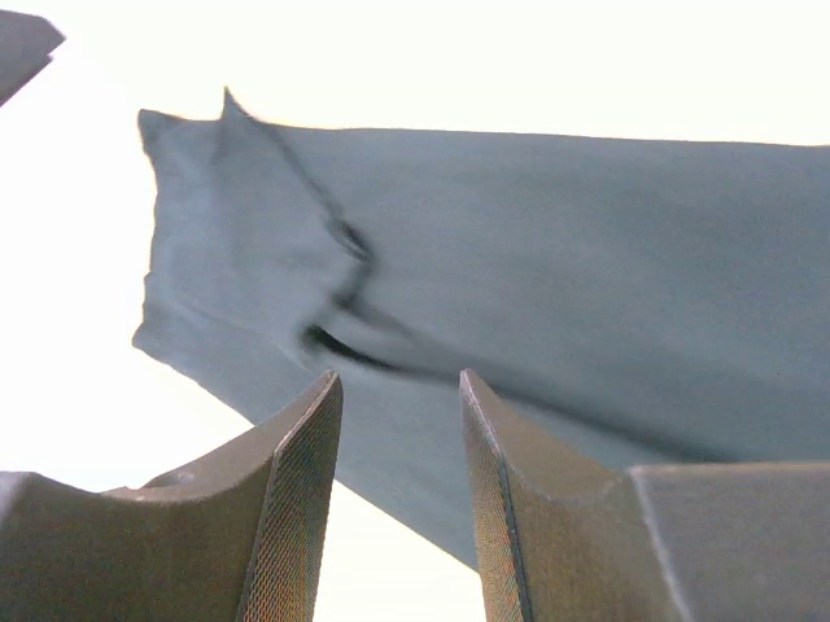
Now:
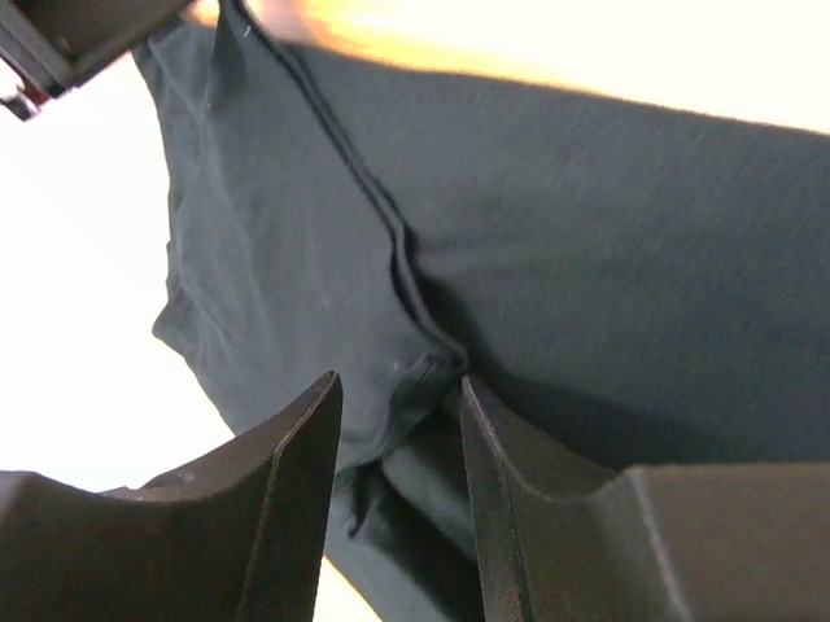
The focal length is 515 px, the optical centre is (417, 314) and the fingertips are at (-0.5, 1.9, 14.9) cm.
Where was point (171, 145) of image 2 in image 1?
[164, 198]
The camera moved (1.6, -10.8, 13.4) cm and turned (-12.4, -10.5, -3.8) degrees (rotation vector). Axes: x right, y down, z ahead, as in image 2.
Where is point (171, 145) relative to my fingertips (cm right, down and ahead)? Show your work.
In image 1: (164, 198)
Lens distortion: small
Corrected for the turn = (164, 198) rotated by (12.4, 10.5, 3.8) degrees = (270, 72)
Parallax in x = 270 - 171 = 99 px
Pixels from centre = 270 - 417 = -147 px
Depth = (focal length · move right - pixels from centre · move ahead) / parallax = (515 · 1.6 - (-147) · 13.4) / 99 = (824 - (-1969.8)) / 99 = 2793.8 / 99 = 28.2 cm
Right of the camera ≈ -13.6 cm
Down from the camera ≈ -9.4 cm
Offset = (right, down, depth) - fingertips = (-13.6, -9.4, 28.2) - (-0.5, 1.9, 14.9) = (-13.1, -11.3, 13.3) cm
Between the fingers? no
